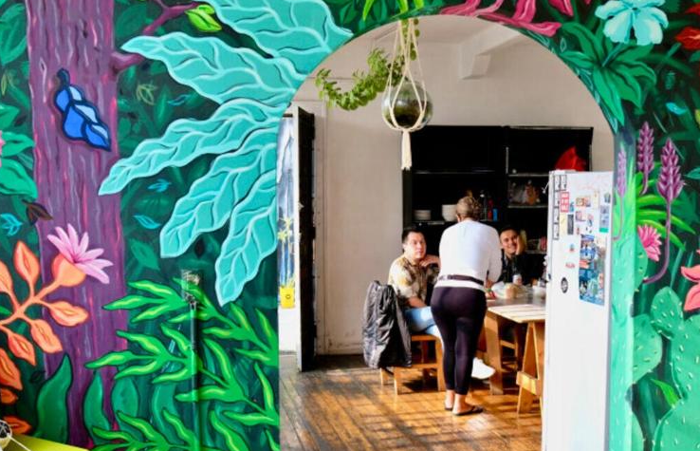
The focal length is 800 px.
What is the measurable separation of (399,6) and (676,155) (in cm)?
146

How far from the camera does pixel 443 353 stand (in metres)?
6.31

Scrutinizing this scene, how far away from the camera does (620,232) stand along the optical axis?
3.75 m

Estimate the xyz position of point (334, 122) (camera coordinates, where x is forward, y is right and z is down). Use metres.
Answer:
(8.10, -0.16, -1.04)

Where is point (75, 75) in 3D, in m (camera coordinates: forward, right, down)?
(3.15, -1.08, -0.59)

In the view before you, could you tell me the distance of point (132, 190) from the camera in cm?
322

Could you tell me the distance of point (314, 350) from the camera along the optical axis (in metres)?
7.84

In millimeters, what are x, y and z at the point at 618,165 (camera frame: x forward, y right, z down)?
(3718, 1262, -280)

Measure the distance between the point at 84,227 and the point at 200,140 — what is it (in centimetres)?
57

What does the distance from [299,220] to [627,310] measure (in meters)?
3.96

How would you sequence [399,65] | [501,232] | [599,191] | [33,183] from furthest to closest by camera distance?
[501,232] > [399,65] > [599,191] > [33,183]

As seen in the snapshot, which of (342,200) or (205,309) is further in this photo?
(342,200)

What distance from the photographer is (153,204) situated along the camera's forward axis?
3240 mm

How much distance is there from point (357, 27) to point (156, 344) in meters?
1.54

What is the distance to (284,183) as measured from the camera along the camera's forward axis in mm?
7999

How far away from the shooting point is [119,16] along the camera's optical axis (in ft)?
10.3

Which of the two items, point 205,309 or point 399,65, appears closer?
point 205,309

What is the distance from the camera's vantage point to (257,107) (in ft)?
10.7

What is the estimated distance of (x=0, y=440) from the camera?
9.48ft

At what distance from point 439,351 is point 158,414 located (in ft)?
12.6

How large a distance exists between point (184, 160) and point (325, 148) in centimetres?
492

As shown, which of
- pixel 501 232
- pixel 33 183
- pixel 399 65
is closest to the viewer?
pixel 33 183

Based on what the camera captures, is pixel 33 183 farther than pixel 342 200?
No
